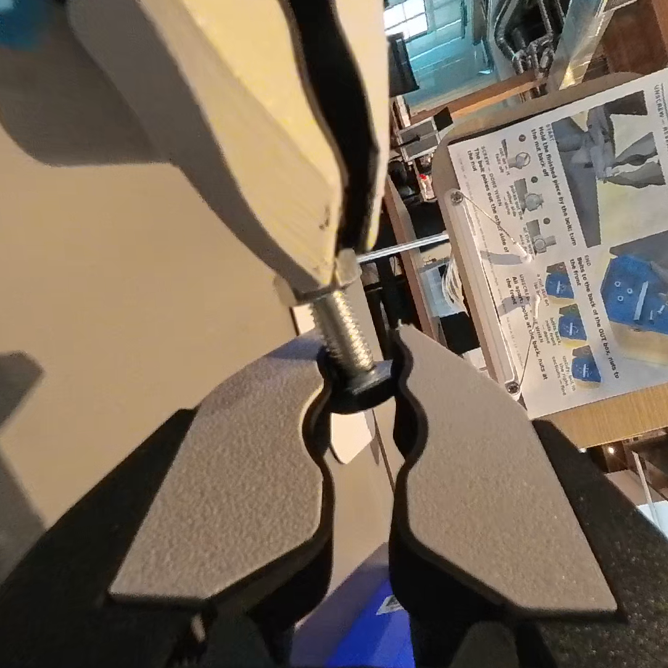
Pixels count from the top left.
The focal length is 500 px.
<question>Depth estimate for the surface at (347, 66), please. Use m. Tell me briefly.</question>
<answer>The surface at (347, 66) sits about 0.097 m away.</answer>
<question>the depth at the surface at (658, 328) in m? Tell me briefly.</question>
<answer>The surface at (658, 328) sits about 0.457 m away.</answer>
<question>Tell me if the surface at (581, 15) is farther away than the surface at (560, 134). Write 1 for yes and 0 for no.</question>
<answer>1</answer>
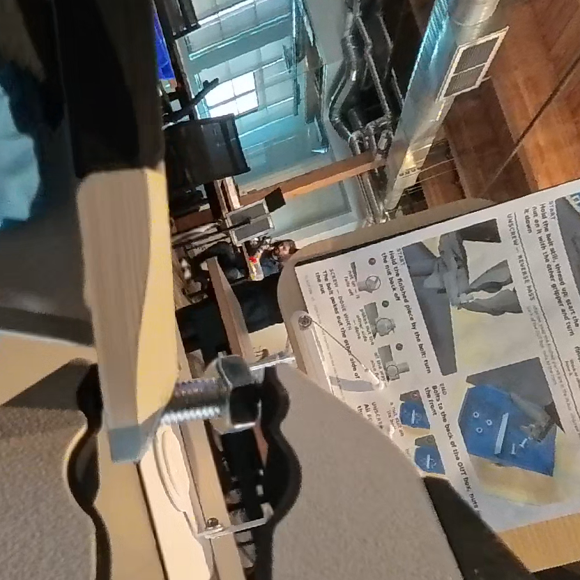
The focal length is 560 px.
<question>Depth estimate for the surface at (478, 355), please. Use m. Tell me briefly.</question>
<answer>The surface at (478, 355) sits about 0.553 m away.</answer>
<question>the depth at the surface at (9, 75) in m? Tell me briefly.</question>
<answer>The surface at (9, 75) sits about 0.095 m away.</answer>
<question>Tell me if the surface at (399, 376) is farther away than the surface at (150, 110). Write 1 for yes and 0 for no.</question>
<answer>1</answer>
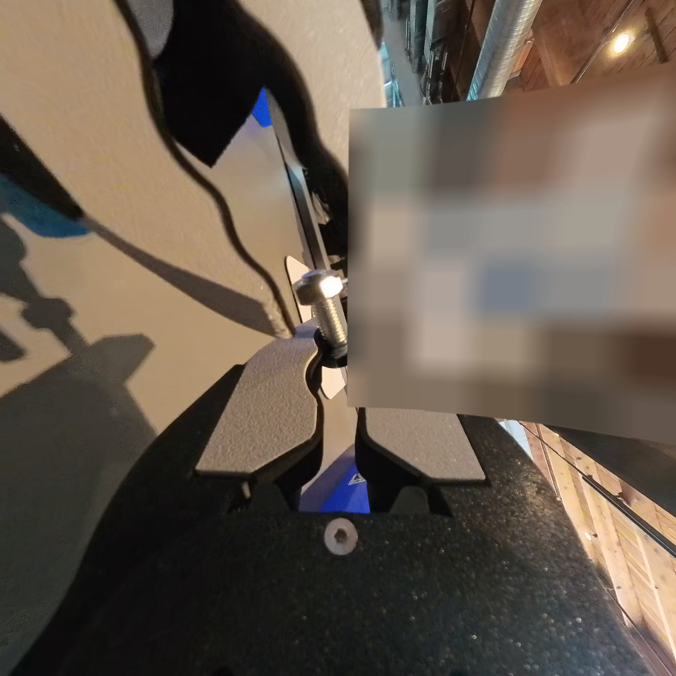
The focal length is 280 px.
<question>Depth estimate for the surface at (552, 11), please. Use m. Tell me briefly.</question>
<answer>The surface at (552, 11) sits about 2.942 m away.</answer>
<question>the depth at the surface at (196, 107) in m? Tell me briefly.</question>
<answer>The surface at (196, 107) sits about 0.094 m away.</answer>
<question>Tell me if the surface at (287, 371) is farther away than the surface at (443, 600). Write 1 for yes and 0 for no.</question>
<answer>1</answer>
